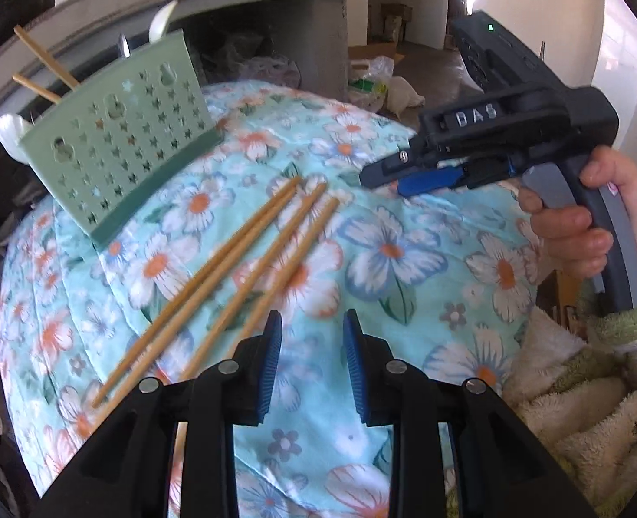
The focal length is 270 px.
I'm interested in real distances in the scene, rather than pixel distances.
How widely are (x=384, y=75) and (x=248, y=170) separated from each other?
0.810 m

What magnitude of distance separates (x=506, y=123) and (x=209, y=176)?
0.227 m

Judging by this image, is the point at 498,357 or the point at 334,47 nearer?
the point at 498,357

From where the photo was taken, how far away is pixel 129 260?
0.564 feet

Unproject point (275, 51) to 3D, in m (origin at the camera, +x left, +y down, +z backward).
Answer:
(0.121, -0.592, -0.583)

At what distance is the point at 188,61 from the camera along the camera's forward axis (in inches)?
7.20

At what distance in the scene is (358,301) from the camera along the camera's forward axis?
0.147 meters

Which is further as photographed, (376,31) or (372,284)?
(376,31)

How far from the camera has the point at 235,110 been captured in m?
0.297

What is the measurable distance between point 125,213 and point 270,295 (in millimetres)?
174

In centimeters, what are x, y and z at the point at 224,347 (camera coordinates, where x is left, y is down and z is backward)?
(5.2, 4.9, -13.6)

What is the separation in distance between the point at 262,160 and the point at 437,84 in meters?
2.396

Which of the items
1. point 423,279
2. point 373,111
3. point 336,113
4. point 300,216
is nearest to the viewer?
point 423,279

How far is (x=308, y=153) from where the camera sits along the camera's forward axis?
23.8 cm

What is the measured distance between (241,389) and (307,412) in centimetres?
6.2

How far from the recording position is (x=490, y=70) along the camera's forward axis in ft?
0.377

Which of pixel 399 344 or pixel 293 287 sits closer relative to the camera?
pixel 399 344

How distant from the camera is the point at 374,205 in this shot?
0.193 metres

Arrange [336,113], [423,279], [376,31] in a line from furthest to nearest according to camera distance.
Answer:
[376,31]
[336,113]
[423,279]

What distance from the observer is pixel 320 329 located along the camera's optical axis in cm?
13.6

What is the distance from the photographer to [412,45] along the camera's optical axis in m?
3.084

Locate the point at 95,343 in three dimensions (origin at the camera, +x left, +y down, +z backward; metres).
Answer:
(0.161, 0.063, -0.135)

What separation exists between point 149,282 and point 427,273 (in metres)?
0.184
